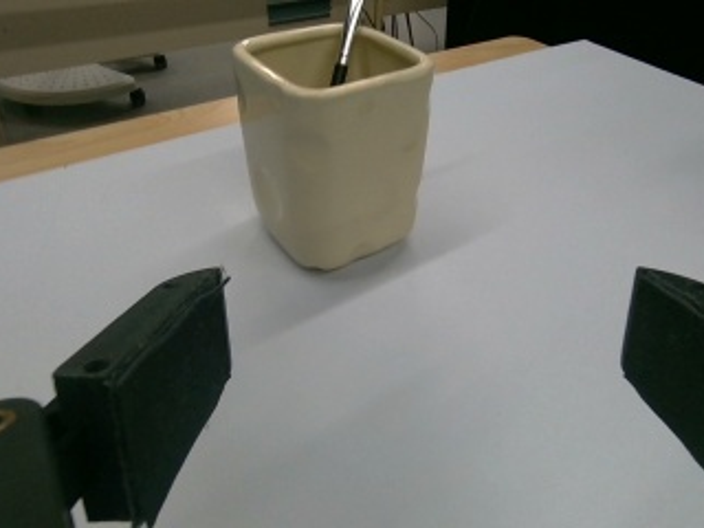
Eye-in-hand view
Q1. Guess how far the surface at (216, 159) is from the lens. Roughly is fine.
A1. roughly 36 cm

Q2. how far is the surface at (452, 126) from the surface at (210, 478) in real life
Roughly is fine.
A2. roughly 33 cm

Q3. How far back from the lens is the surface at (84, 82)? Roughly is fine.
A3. roughly 165 cm

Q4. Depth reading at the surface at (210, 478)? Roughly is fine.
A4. roughly 19 cm

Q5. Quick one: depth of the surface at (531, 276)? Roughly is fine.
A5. roughly 27 cm

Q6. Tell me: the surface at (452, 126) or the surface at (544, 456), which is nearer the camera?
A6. the surface at (544, 456)

